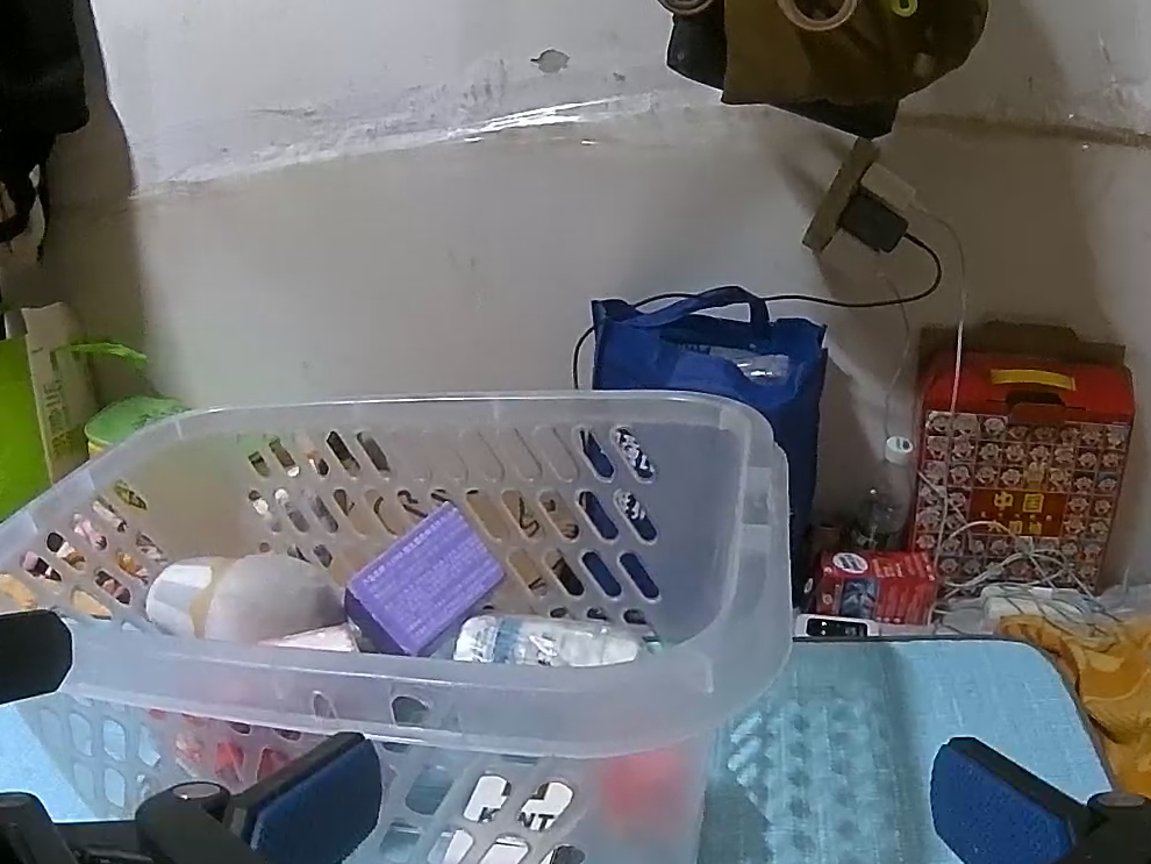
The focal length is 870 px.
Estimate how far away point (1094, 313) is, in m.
0.908
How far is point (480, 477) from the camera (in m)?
0.359
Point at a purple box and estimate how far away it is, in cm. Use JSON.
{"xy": [438, 571], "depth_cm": 32.6}
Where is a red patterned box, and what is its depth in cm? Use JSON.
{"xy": [1027, 456], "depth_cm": 95.1}
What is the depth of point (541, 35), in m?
0.856
